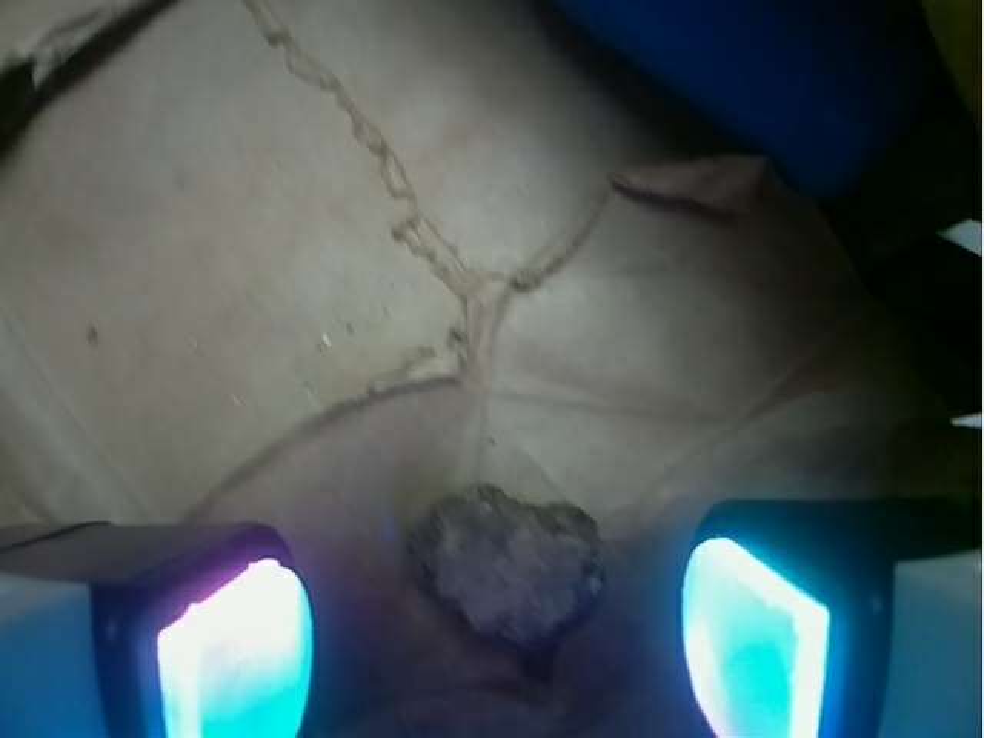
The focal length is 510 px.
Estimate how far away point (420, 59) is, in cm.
10.9
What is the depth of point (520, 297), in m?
0.11
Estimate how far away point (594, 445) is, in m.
0.11
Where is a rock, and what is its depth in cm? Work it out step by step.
Pixel: (511, 565)
Edge pixels: (439, 505), (587, 614)
Size in pixels = √((587 − 439)² + (614 − 505)²) = 184 px
Real size ≈ 3.1 cm
Distance = focal length × real size / size in pixels = 510 × 3.1 / 184 = 8.6 cm
